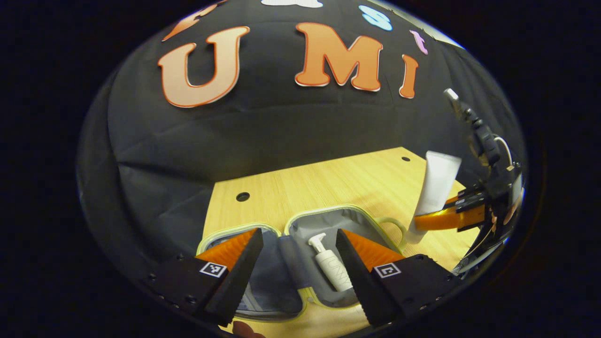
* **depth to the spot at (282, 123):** 52.0 cm
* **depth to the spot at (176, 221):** 53.4 cm
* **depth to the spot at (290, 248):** 29.4 cm
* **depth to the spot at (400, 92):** 50.9 cm
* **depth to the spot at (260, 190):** 60.4 cm
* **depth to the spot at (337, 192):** 55.6 cm
